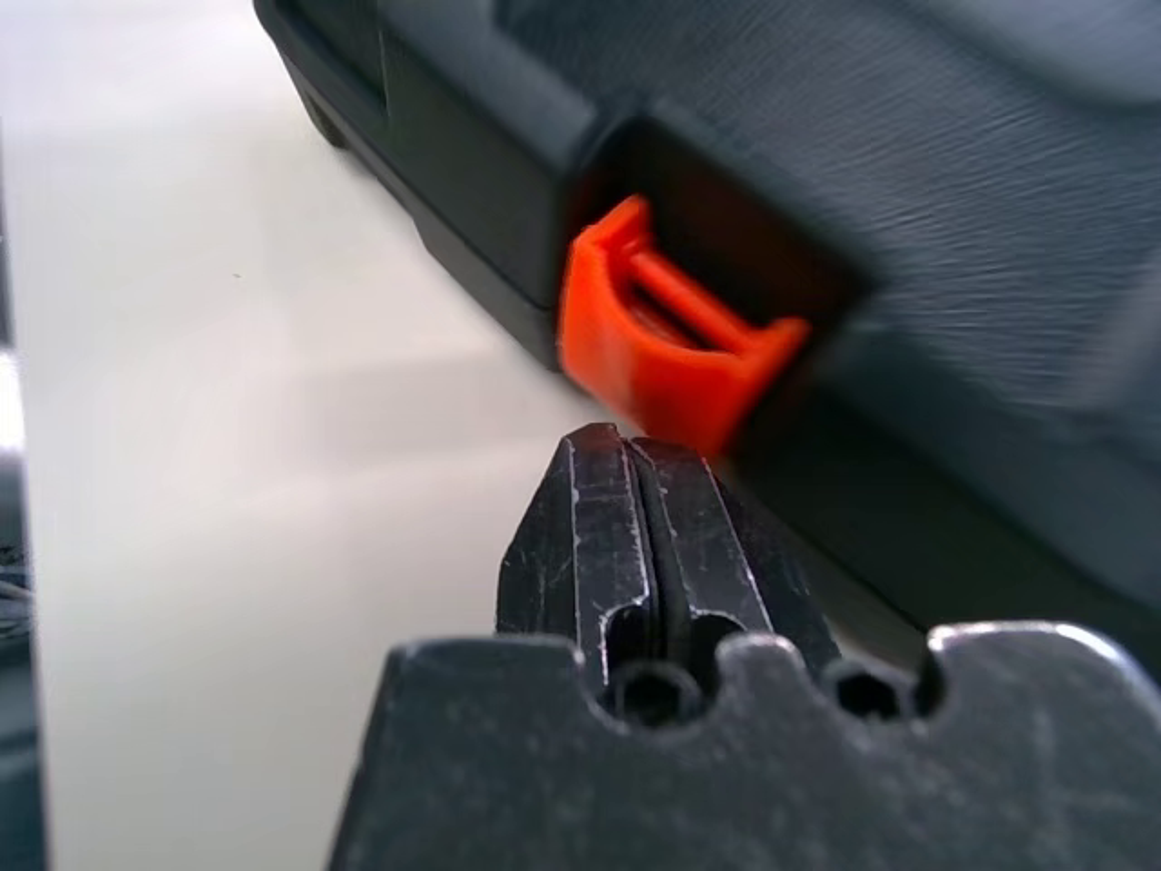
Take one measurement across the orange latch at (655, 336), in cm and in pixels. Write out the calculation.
Actual span ≈ 2.0 cm
Edge pixels: (605, 403), (696, 283)
Span in the image = √((696 − 605)² + (403 − 283)²) = 151 px
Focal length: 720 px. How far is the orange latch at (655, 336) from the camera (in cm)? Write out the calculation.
Depth = focal length × actual span ÷ span in the image = 720 × 2.0 ÷ 151 = 9.5 cm
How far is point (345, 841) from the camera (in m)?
0.043
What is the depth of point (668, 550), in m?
0.068
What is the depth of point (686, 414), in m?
0.089
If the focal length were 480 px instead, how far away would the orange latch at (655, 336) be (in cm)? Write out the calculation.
Depth = focal length × actual span ÷ span in the image = 480 × 2.0 ÷ 151 = 6.4 cm
